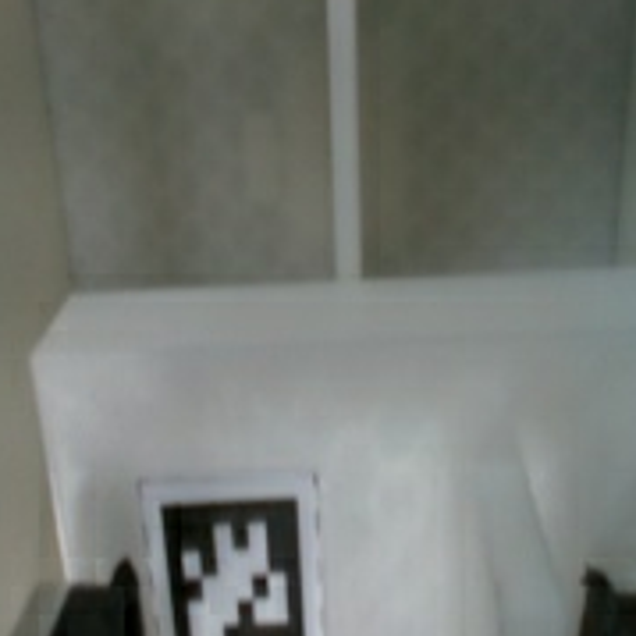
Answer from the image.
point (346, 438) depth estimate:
78 millimeters
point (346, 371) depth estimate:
76 millimeters
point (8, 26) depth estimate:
112 millimeters
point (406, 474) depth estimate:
79 millimeters
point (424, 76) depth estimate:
118 millimeters
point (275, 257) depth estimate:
128 millimeters
